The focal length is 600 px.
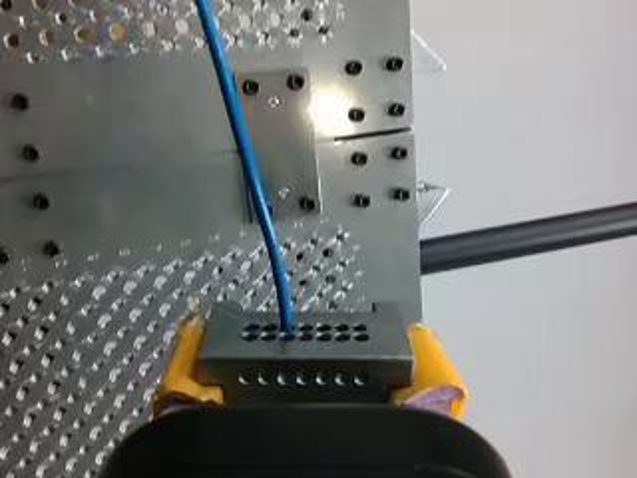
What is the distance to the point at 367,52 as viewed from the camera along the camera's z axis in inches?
16.20

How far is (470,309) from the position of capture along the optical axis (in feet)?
1.687

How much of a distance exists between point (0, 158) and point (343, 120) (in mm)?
220

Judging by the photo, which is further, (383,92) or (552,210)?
(552,210)

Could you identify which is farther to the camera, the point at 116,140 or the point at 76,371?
the point at 76,371

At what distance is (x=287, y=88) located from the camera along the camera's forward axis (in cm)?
39.6

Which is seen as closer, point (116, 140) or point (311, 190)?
point (116, 140)

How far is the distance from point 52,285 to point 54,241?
3.1cm

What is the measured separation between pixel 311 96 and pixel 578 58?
0.230 meters

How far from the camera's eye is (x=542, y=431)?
1.846 feet

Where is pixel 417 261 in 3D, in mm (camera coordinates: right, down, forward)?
(75, 17, 456)

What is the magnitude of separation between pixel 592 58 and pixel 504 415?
12.28 inches

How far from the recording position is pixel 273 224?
0.419m

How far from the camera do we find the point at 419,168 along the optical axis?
47.7 cm

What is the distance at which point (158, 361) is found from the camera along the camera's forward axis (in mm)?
417

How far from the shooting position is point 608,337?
558 millimetres

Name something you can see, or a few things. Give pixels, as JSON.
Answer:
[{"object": "dark grey connector", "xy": [305, 351]}]

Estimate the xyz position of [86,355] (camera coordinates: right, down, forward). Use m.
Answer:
(-0.158, 0.079, 0.402)
